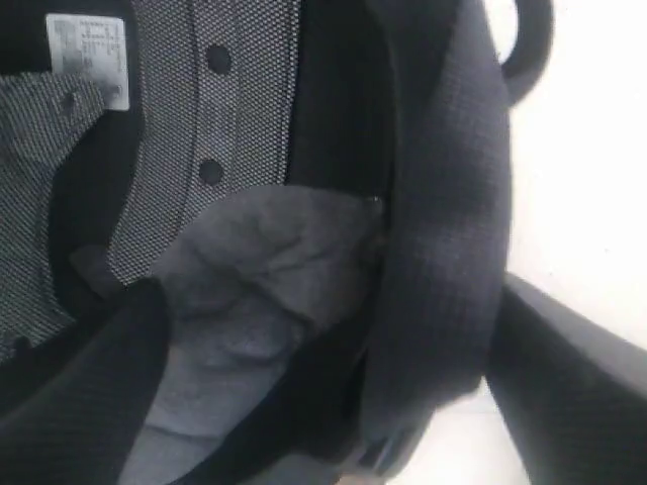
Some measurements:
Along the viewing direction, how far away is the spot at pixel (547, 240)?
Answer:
The camera is 0.23 m from the spot at pixel (547, 240).
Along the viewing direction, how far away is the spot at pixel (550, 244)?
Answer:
The camera is 0.23 m from the spot at pixel (550, 244).
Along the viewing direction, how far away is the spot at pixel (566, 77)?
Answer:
The camera is 0.22 m from the spot at pixel (566, 77).
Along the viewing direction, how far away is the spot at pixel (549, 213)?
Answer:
The camera is 0.23 m from the spot at pixel (549, 213).
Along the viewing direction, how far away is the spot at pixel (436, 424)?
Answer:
The camera is 0.24 m from the spot at pixel (436, 424).
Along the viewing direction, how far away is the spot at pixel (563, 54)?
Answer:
The camera is 0.22 m from the spot at pixel (563, 54).
